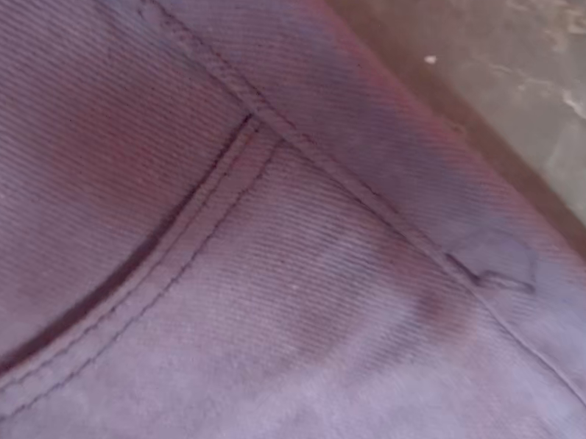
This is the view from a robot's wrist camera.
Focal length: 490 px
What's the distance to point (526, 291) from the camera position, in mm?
142 mm
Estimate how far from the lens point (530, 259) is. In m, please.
0.139 m
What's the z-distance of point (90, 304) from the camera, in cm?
11.1 cm
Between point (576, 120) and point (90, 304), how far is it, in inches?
5.1 in
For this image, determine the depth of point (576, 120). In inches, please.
5.5 in
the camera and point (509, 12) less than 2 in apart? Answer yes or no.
no
